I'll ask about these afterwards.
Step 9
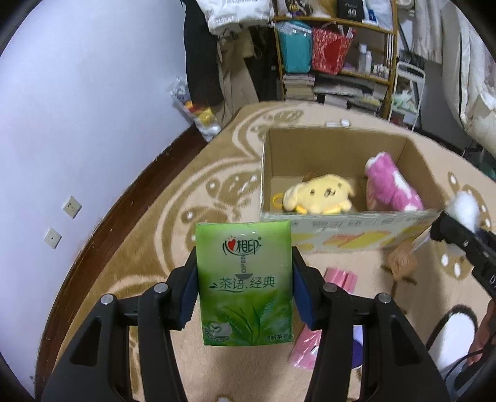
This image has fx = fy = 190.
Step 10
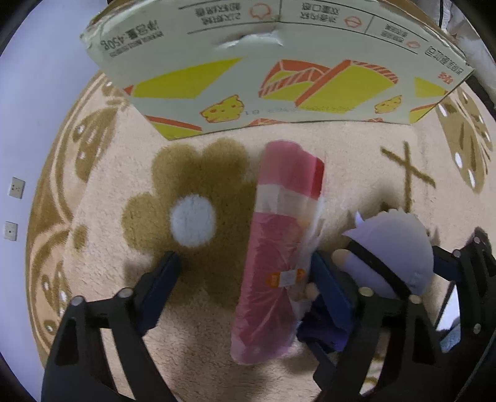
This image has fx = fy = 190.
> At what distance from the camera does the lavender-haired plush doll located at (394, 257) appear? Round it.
The distance from the camera to the lavender-haired plush doll located at (394, 257) is 8 cm.
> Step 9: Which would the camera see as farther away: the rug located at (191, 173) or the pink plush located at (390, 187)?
Measured from the camera, the farther of the rug located at (191, 173) and the pink plush located at (390, 187) is the rug.
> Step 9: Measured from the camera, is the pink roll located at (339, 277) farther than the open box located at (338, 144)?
No.
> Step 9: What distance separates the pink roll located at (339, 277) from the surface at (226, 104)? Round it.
The distance separating the pink roll located at (339, 277) and the surface at (226, 104) is roughly 113 cm.
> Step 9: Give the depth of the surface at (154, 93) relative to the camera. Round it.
The estimated depth of the surface at (154, 93) from the camera is 89 cm.
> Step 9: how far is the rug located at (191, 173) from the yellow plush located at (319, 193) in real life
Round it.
From the yellow plush located at (319, 193) to the rug located at (191, 173) it is 28 cm.
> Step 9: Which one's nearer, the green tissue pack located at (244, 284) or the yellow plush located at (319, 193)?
Between the green tissue pack located at (244, 284) and the yellow plush located at (319, 193), the one that comes first in depth is the green tissue pack.
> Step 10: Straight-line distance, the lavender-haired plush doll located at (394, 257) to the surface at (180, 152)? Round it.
As the crow flies, the lavender-haired plush doll located at (394, 257) to the surface at (180, 152) is 16 cm.
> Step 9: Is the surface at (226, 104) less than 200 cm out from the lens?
Yes.
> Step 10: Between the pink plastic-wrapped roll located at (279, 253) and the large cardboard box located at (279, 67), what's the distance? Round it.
In the real scene, the pink plastic-wrapped roll located at (279, 253) and the large cardboard box located at (279, 67) are separated by 9 cm, point to point.
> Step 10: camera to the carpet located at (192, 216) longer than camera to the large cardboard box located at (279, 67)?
Yes.
